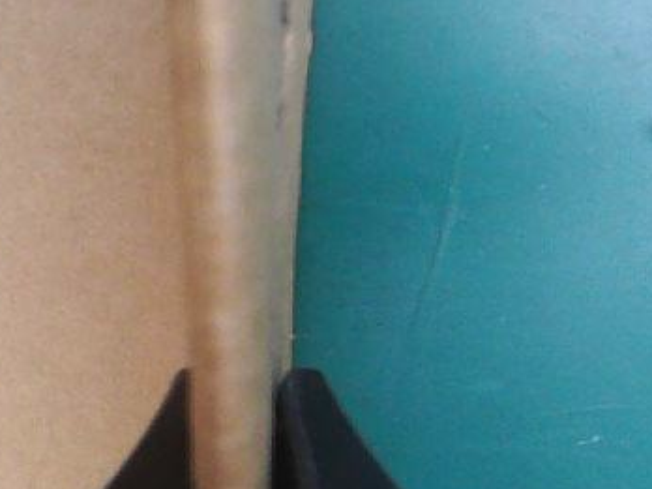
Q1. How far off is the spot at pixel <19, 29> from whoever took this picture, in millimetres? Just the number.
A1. 156

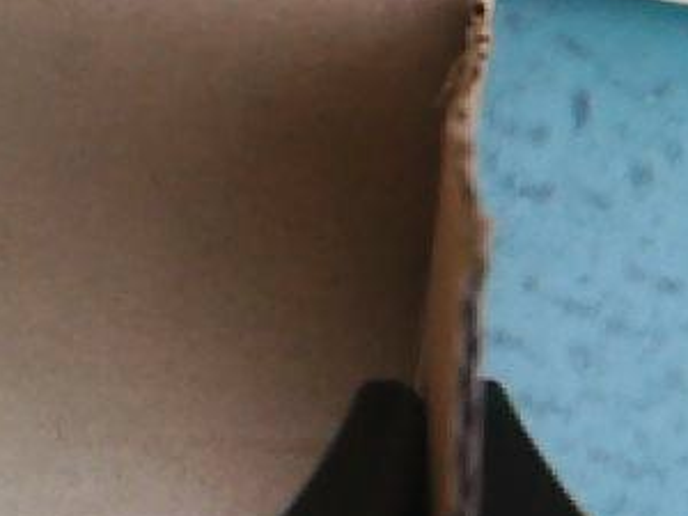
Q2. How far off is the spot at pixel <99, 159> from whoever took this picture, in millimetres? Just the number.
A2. 153

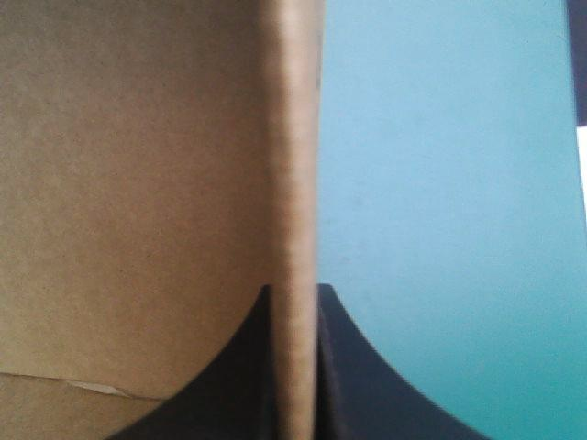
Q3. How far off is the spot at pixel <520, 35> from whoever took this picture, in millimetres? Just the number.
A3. 319

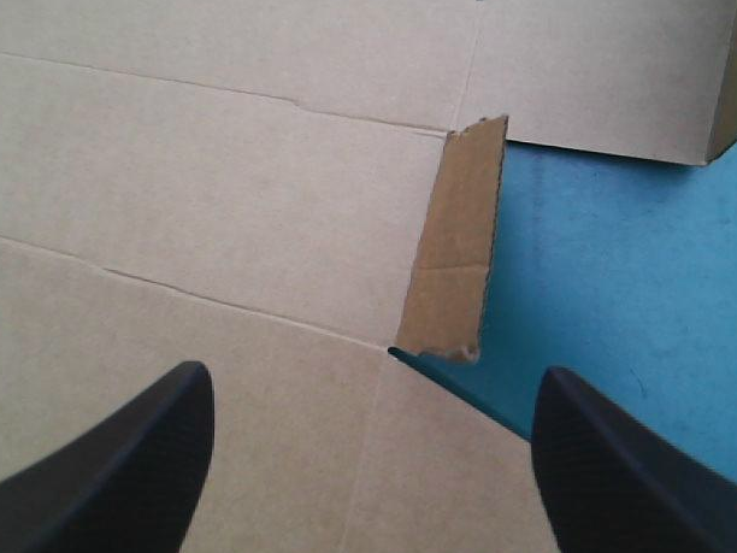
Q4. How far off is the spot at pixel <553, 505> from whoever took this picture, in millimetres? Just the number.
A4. 113

